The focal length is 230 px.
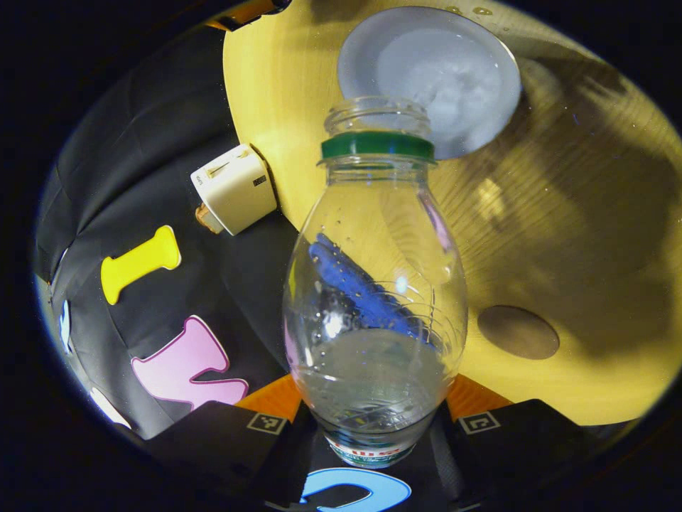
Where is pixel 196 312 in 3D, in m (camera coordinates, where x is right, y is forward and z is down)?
(-0.315, 0.404, 0.133)

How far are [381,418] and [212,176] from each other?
50.8 cm

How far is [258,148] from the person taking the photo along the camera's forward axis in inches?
16.99

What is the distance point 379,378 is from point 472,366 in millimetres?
340

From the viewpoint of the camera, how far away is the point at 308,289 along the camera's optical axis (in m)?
0.073

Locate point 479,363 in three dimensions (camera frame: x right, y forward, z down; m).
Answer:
(0.207, 0.263, 0.189)

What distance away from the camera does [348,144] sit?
0.215ft

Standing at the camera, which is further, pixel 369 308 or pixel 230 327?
pixel 230 327

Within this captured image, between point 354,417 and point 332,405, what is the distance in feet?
0.035

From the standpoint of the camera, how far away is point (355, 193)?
0.231 ft

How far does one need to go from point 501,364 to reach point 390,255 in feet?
0.985

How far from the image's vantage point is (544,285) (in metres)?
0.114

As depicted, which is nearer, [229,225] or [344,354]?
[344,354]

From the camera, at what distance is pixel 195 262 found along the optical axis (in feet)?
1.464

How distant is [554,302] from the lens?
0.111 meters

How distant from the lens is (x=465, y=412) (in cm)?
6.0

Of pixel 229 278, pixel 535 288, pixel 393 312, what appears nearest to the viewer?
pixel 393 312

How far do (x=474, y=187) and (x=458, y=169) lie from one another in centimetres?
1.7

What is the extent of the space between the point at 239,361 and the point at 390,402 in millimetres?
407

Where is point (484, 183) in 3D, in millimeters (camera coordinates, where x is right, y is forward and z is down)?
(89, 115, -53)

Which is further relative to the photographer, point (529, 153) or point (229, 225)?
point (229, 225)

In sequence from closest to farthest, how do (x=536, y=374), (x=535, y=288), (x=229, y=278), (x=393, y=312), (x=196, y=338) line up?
(x=393, y=312), (x=535, y=288), (x=536, y=374), (x=196, y=338), (x=229, y=278)

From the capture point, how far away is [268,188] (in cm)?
48.9
